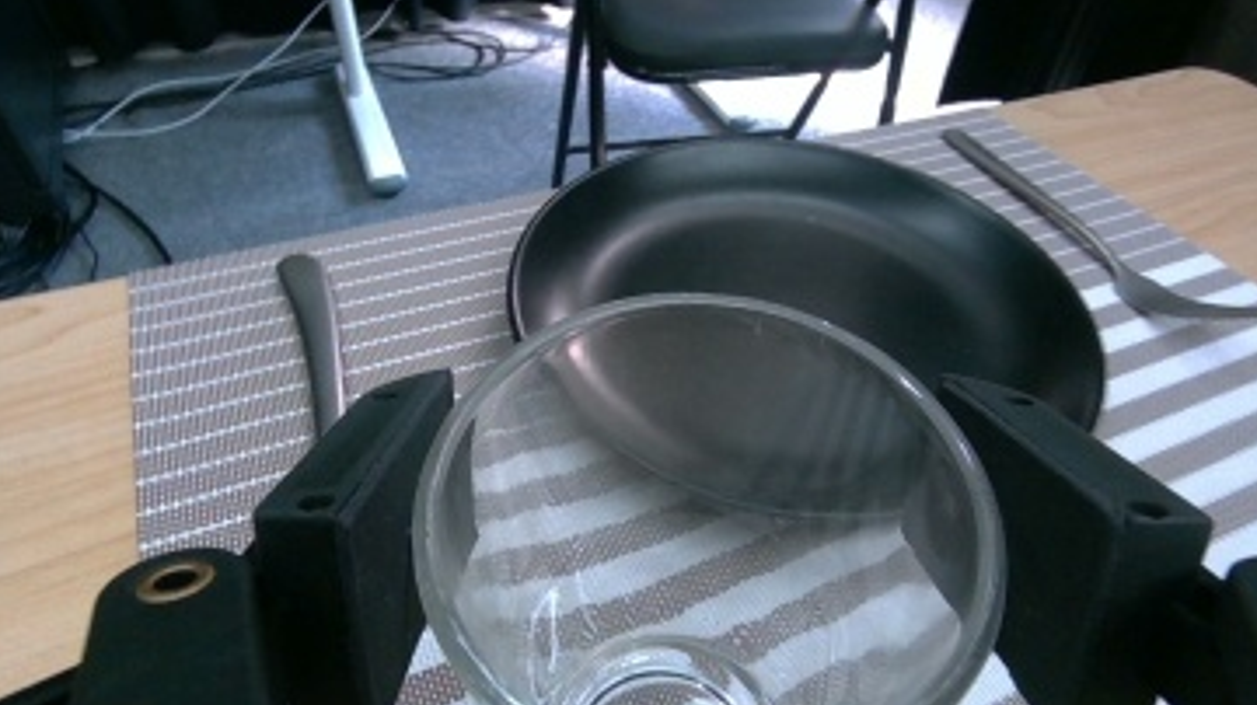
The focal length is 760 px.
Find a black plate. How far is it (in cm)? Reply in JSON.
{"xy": [797, 225], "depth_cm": 32.2}
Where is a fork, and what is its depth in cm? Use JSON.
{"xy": [1143, 291], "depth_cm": 32.2}
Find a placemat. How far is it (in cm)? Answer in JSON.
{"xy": [1230, 392], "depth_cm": 28.7}
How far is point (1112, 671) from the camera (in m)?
0.075
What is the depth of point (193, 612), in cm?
6.4
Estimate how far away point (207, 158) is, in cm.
140.1
